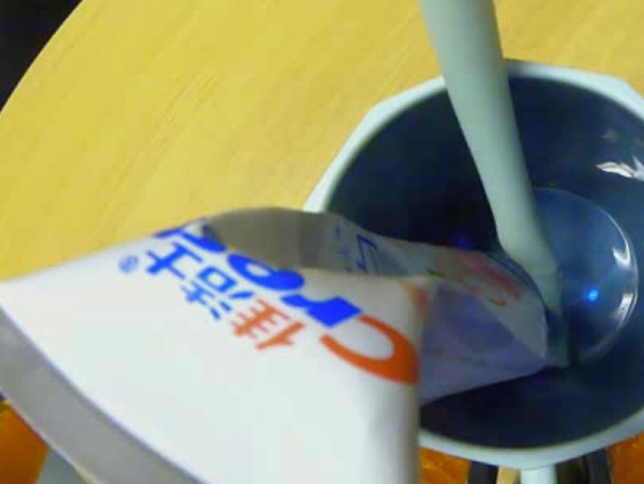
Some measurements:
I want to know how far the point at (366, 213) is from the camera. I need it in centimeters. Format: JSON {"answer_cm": 10.0}
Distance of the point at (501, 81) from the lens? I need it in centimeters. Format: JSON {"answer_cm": 7.0}
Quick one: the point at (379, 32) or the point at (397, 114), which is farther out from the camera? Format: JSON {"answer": "point at (379, 32)"}
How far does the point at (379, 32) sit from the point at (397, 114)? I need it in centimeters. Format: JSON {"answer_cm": 20.4}
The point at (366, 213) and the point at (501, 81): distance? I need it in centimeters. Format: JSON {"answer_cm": 4.0}
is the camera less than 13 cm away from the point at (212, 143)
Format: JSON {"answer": false}
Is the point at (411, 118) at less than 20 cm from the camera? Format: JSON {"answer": true}
